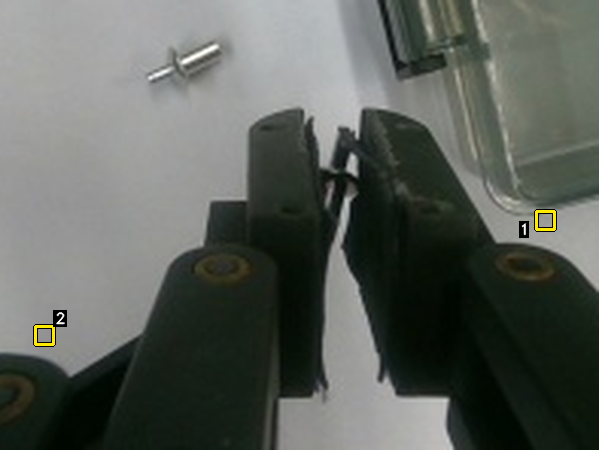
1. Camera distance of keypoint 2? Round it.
I'd estimate 16 centimeters.
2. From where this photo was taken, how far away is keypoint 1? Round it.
Its depth is about 15 centimeters.
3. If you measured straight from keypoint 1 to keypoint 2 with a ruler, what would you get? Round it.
12 centimeters
